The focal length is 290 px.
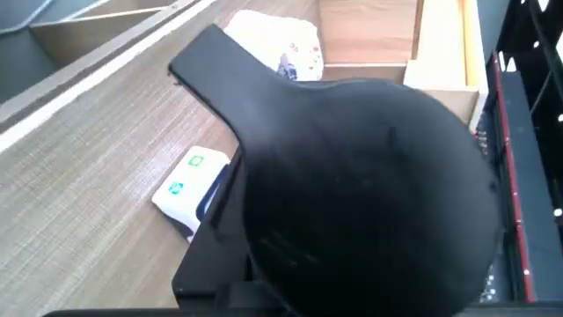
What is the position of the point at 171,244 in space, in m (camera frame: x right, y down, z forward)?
(-0.145, 0.118, 0.382)

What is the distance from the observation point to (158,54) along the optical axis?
0.33 metres

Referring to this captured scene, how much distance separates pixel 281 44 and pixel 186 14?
0.13 meters

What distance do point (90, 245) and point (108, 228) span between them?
22mm

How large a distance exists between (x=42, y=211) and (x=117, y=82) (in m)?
0.14

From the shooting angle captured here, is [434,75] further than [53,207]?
Yes

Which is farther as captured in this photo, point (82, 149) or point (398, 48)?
point (398, 48)

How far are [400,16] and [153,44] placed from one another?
25.22 inches

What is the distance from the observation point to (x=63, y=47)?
2.627ft

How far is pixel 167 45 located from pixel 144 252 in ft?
0.81

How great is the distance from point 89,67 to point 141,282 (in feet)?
0.82

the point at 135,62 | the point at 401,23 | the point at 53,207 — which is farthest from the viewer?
the point at 401,23

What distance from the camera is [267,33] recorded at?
425 millimetres

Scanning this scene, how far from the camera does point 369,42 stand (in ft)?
2.61

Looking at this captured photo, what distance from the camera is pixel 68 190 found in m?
0.26

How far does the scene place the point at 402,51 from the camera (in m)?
0.78

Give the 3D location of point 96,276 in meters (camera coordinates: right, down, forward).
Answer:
(-0.189, 0.124, 0.293)

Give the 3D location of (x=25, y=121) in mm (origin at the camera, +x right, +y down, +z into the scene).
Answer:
(-218, -29, 244)

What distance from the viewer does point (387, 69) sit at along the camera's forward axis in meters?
0.80

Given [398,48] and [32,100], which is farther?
[398,48]

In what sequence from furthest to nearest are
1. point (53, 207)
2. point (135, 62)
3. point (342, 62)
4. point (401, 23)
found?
point (342, 62) > point (401, 23) > point (135, 62) > point (53, 207)

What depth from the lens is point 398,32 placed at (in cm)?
74.8

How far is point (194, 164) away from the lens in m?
0.38
